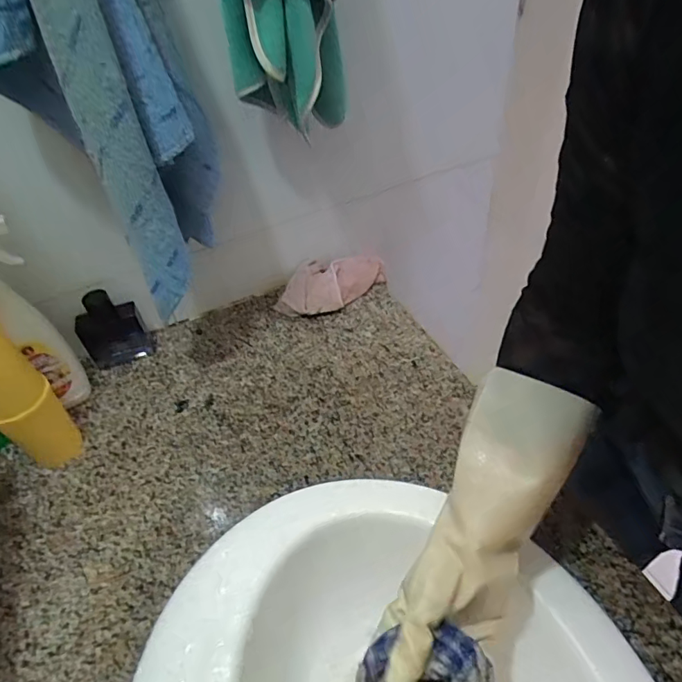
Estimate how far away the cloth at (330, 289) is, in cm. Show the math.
Edges: (278, 299), (385, 280)
True span ≈ 17.7 cm
Apparent span = √((385 - 278)² + (299 - 280)²) = 109 px
Focal length ≈ 490 px
Depth = focal length × true span / apparent span = 490 × 17.7 / 109 = 79.6 cm
